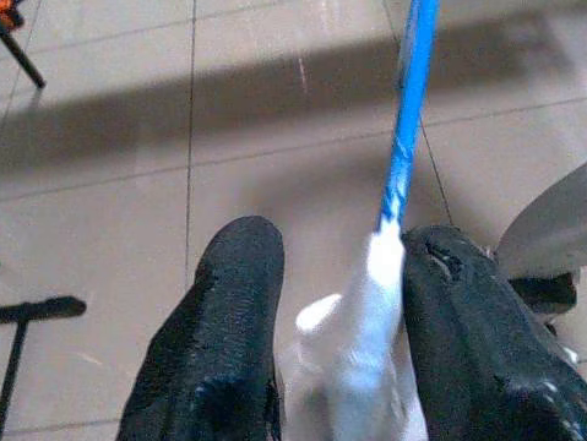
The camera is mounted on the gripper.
- For the log: distance between the spot at pixel 511,240 and the cloth at 354,402? A rough figure will do.
- 547 mm
- Give me the direct distance from the spot at pixel 54,395 to the spot at pixel 436,424. A rough figure will do.
- 1057 mm
- Depth to the cloth at 354,402, please. A rough figure will do.
- 92 mm
- What depth would a depth sensor at the camera report for the spot at pixel 489,355? A rough figure will do.
- 61 mm
